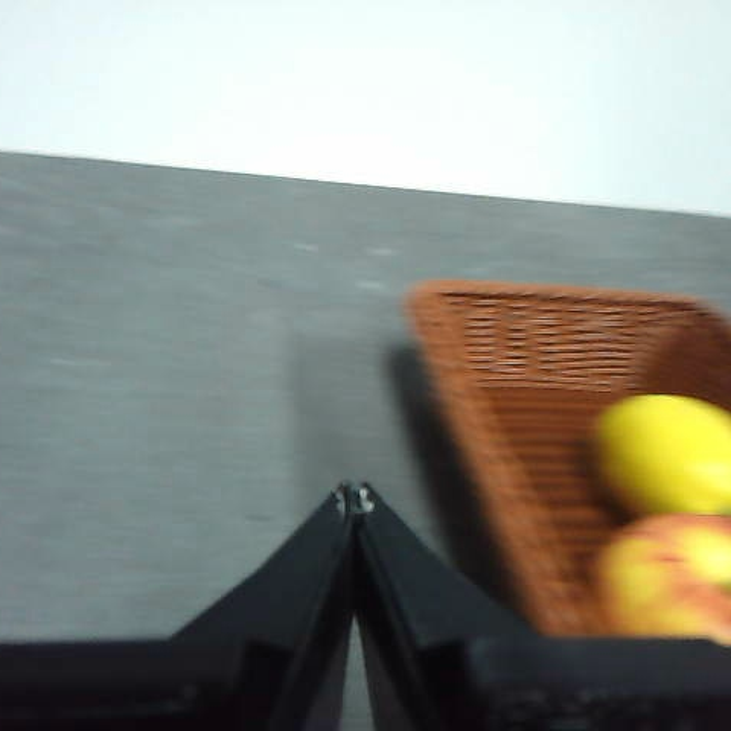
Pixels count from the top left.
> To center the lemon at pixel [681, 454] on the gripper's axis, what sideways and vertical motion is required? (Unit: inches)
right: 5.3 inches, down: 2.5 inches
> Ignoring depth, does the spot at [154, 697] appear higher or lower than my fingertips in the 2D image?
lower
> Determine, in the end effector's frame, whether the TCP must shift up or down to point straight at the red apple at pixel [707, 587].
down
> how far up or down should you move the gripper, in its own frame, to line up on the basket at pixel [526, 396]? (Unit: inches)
down: 3.4 inches
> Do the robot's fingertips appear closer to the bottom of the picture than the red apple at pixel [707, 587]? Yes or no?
no
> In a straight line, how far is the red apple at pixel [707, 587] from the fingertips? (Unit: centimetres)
12.2 centimetres
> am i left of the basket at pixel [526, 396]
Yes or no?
yes
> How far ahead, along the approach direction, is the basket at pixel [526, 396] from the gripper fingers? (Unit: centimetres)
25.6 centimetres
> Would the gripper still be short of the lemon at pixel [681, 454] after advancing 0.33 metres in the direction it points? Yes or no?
no
